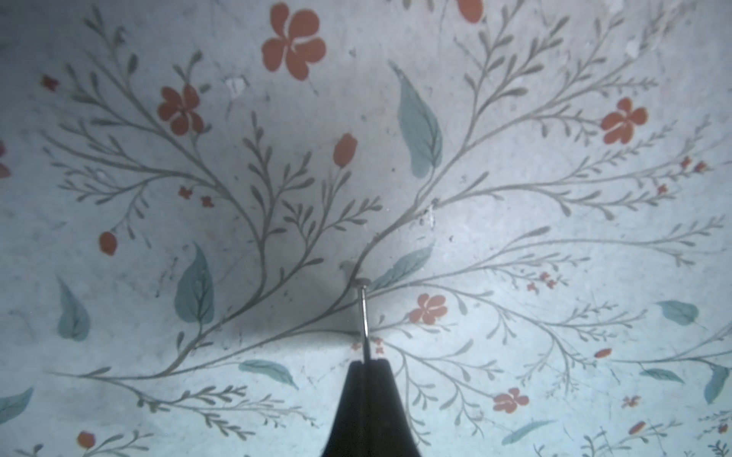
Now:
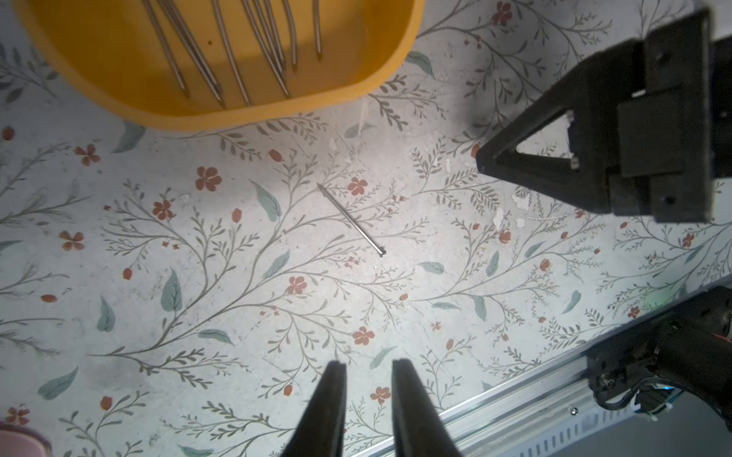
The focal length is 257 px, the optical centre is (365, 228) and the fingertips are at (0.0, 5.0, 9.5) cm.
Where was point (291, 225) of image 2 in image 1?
[454, 190]
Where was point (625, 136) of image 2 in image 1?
out of view
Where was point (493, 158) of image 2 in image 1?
out of view
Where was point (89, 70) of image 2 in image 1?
out of view
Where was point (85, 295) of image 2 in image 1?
[29, 273]
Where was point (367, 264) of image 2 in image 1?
[568, 291]
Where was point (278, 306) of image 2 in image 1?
[385, 340]
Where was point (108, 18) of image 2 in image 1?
out of view
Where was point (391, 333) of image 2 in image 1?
[556, 402]
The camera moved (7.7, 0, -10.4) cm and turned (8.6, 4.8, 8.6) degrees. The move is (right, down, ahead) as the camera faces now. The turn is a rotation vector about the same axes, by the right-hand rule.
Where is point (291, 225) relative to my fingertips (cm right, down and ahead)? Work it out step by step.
Match in image 1: (454, 190)
Lens distortion: small
Without the rotation = (454, 190) rotated by (-8.6, -4.8, -8.6) degrees = (426, 218)
Parallax in x = 426 − 291 = 135 px
Pixels from centre = 426 − 365 = 61 px
Depth = (focal length × move right − pixels from centre × move ahead) / parallax = (257 × 7.7 − 61 × (-10.4)) / 135 = (1978.9 − (-634.4)) / 135 = 2613.3 / 135 = 19.4 cm
Right of the camera = (x − centre x) × depth / focal length = (291 − 365) × 19.4 / 257 = -5.6 cm
Down from the camera = (y − centre y) × depth / focal length = (225 − 228) × 19.4 / 257 = -0.2 cm
Offset = (right, down, depth) − fingertips = (-5.6, -0.2, 19.4) − (0.0, 5.0, 9.5) = (-5.6, -5.2, 9.9) cm
Between the fingers? no
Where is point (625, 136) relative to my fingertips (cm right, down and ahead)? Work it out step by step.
Match in image 1: out of view, so can't triangulate
Estimated depth ≈ 10.3 cm
Right of the camera ≈ 10.4 cm
Down from the camera ≈ -3.5 cm
Offset = (right, down, depth) − fingertips = (10.4, -3.5, 10.3) − (0.0, 5.0, 9.5) = (10.4, -8.5, 0.8) cm
Between the fingers? no
